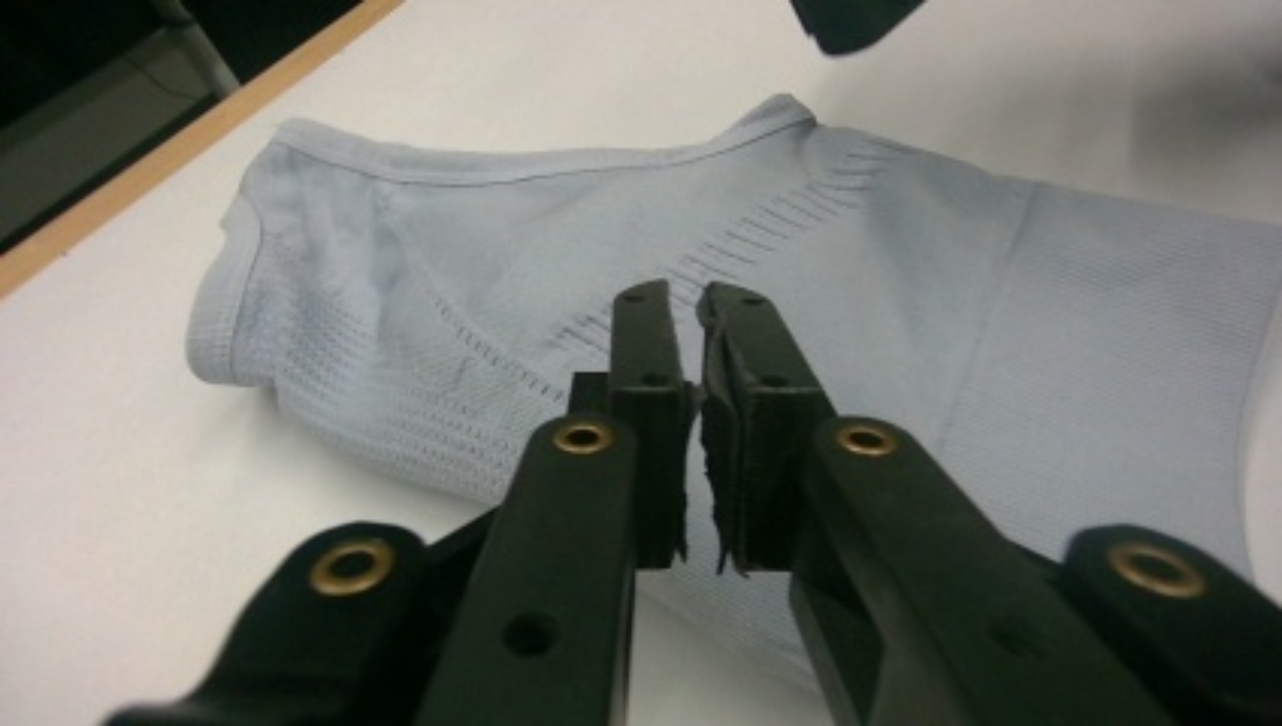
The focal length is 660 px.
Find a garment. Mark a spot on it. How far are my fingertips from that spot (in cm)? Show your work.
Where the fingertips would meet: pixel (699, 375), depth ≈ 11.2 cm
Garment: pixel (1029, 319), depth ≈ 15.8 cm
Forward = object depth − fingertip depth = 15.8 − 11.2 = 4.6 cm
Right of the fingertips ≈ 8.4 cm
Down from the fingertips ≈ -1.3 cm
Straight-line distance = √(forward² + right² + down²) = √(4.6² + 8.4² + (-1.3)²) = 9.7 cm
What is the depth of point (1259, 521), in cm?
14.1
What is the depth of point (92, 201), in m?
0.399
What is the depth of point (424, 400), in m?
0.166
